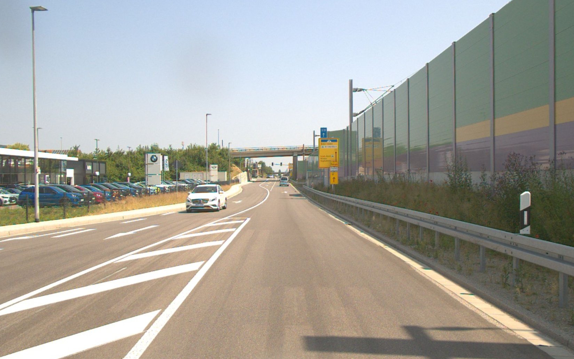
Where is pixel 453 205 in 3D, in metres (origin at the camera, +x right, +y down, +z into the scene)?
(4.68, 0.69, 15.71)

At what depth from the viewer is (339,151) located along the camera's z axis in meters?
57.2

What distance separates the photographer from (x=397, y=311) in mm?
6572

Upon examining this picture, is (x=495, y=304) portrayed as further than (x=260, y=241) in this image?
No

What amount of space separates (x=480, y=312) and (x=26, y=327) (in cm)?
502

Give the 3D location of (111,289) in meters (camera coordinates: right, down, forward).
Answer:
(-2.45, 1.48, 7.92)

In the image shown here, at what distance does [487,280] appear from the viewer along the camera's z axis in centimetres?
816

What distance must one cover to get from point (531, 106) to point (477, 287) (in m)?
8.21

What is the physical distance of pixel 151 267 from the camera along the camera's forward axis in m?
9.80

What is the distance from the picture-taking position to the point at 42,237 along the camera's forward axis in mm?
17739

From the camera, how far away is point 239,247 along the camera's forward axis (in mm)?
12820

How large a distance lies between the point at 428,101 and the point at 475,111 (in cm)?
585

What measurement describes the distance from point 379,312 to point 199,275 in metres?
3.41

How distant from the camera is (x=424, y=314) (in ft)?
21.0

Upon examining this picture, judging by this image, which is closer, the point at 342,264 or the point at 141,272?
the point at 141,272

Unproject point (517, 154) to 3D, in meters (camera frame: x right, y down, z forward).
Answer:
(6.35, -0.66, 15.36)

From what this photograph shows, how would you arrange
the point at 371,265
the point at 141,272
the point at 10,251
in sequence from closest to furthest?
the point at 141,272 < the point at 371,265 < the point at 10,251

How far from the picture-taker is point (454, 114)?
67.6ft

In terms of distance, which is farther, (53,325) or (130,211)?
(130,211)

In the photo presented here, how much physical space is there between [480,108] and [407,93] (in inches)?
404

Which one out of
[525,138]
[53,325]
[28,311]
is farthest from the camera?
[525,138]

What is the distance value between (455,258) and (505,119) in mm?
7089

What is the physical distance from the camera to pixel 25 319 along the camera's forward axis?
6.31 metres
